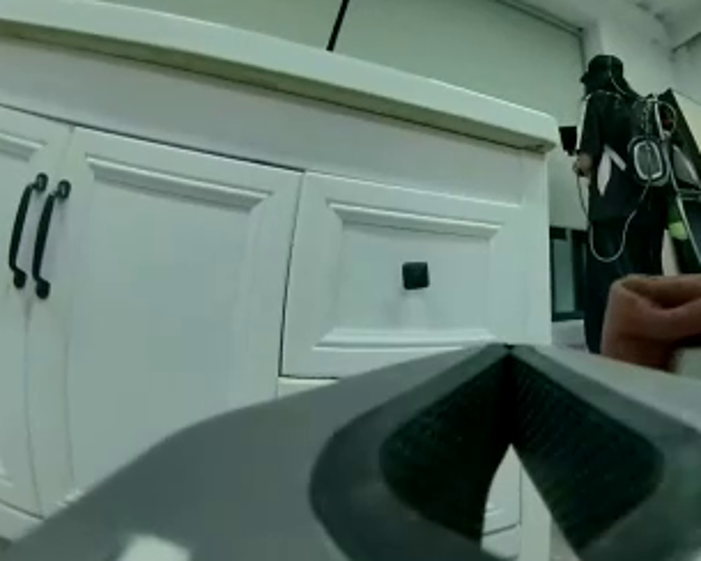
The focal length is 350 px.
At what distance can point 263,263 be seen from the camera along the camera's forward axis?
1.345 ft

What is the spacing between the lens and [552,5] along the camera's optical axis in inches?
64.81

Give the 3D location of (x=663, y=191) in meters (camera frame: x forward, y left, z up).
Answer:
(0.838, -1.053, 0.248)

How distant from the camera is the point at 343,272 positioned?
1.378ft

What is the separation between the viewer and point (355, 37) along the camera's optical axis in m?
1.684

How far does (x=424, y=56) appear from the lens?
1.710m

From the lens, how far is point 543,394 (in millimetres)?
89

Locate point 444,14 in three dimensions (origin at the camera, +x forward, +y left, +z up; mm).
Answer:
(1722, -470, 1653)

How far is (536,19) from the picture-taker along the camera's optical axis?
177.2cm

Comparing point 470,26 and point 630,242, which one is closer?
point 630,242

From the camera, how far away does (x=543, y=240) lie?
443 mm

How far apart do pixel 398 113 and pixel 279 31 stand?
67.62 inches

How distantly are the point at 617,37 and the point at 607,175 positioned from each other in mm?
1780

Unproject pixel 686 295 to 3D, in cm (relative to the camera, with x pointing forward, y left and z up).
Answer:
(11.0, -14.3, -1.8)

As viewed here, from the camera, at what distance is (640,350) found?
0.131m

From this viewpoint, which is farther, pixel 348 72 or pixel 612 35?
pixel 612 35

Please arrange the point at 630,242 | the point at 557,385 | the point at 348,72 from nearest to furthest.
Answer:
the point at 557,385
the point at 348,72
the point at 630,242

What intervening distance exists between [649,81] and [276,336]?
2.861 metres

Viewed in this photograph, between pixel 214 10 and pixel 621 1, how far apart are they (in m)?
2.941

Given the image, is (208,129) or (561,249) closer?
(208,129)

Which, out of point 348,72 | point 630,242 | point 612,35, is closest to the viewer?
point 348,72

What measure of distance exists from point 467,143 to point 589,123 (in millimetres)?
1009

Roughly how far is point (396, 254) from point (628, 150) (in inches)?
42.05
